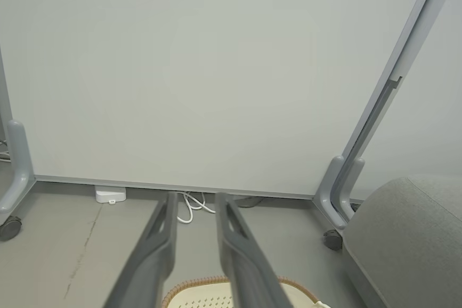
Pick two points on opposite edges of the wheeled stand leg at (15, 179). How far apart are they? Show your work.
Actual size ≈ 28.0 cm
Edges: (2, 240), (25, 133)
Apparent size = √((25 - 2)² + (240 - 133)²) = 109 px
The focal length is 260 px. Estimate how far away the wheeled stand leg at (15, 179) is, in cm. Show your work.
Distance from the camera = focal length · actual size / apparent size = 260 · 28.0 / 109 = 66.8 cm
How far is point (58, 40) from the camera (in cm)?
56.9
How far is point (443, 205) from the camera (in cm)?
46.4
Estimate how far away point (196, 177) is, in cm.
81.9
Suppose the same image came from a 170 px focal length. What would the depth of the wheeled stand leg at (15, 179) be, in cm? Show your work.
Distance from the camera = focal length · actual size / apparent size = 170 · 28.0 / 109 = 43.7 cm
